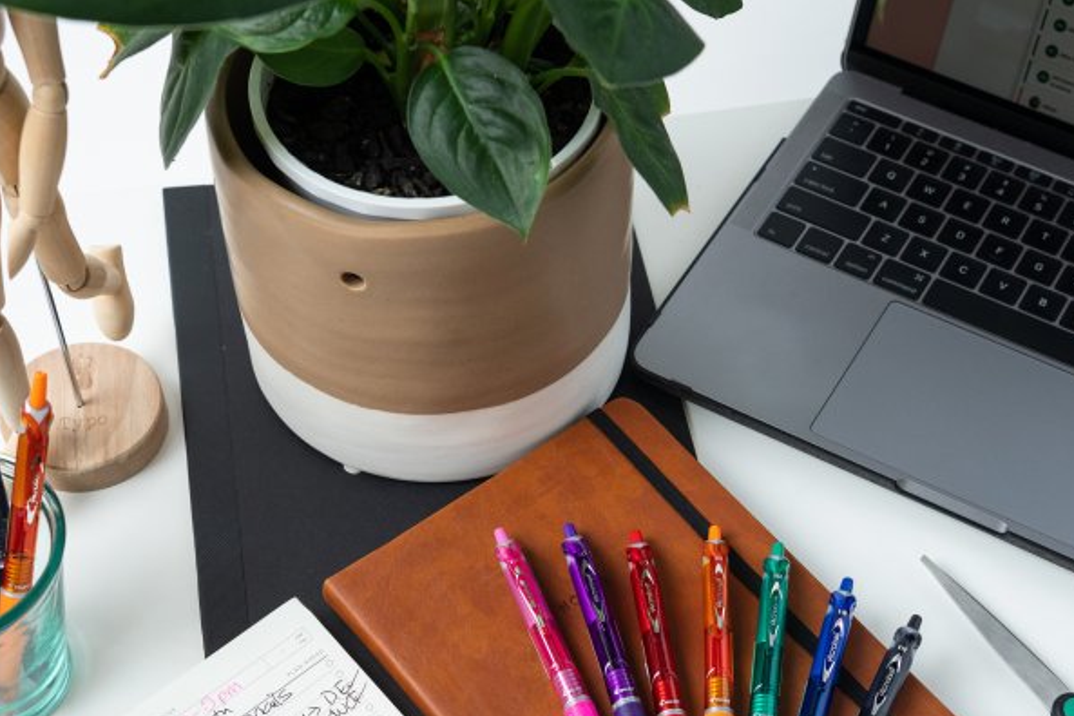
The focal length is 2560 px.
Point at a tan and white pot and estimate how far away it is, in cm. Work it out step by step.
Pixel: (424, 309)
Opposite edges: (230, 265), (623, 350)
Size in pixels = √((623 - 230)² + (350 - 265)²) = 402 px
True size ≈ 15.5 cm
Depth = focal length · true size / size in pixels = 2560 · 15.5 / 402 = 98.7 cm
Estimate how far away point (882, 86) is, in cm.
118.3
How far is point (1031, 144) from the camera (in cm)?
117.1
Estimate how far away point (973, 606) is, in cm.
103.6
